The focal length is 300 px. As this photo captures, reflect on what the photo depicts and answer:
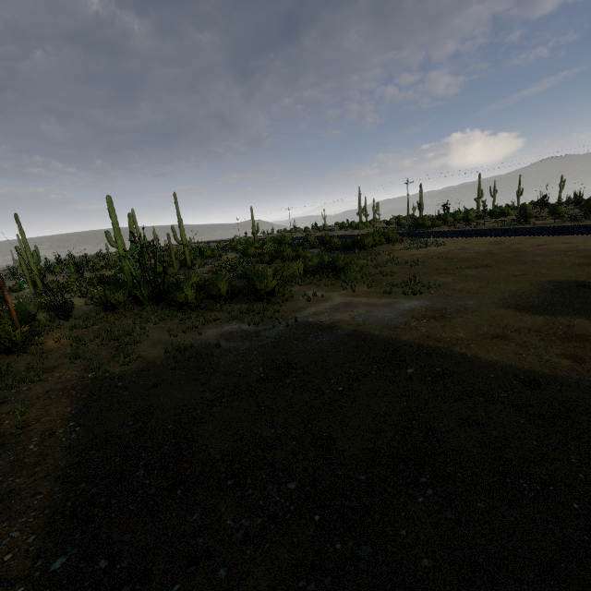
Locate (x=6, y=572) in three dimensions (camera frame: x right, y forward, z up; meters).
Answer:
(-4.08, 4.18, -3.92)

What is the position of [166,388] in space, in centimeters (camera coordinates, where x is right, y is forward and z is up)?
(-390, 894, -281)

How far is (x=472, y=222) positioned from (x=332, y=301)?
36.3 m

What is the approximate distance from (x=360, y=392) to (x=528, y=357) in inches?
186

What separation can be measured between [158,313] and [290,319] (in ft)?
27.9

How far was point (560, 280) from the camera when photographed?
14.0 meters

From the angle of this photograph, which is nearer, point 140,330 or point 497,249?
point 140,330

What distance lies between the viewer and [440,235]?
35656mm

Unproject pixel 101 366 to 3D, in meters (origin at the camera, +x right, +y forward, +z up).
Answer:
(-7.21, 10.96, -2.62)

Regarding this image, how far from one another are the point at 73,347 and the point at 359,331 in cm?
1318

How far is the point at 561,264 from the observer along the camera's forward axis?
1666cm

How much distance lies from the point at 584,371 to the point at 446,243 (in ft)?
76.5

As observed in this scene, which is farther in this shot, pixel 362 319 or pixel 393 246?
pixel 393 246

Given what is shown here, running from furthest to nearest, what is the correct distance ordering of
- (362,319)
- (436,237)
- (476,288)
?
1. (436,237)
2. (476,288)
3. (362,319)

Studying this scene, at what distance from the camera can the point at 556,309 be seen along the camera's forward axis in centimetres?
1063

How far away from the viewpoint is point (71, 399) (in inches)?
355

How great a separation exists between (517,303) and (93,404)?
50.1 ft

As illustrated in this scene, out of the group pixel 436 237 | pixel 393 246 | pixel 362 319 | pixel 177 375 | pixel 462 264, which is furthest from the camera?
pixel 436 237

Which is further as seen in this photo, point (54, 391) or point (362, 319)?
point (362, 319)

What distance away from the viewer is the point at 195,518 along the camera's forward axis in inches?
179

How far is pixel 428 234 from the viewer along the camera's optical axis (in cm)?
3975

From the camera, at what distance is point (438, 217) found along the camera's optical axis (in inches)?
2026

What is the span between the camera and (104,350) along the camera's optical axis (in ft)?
42.7
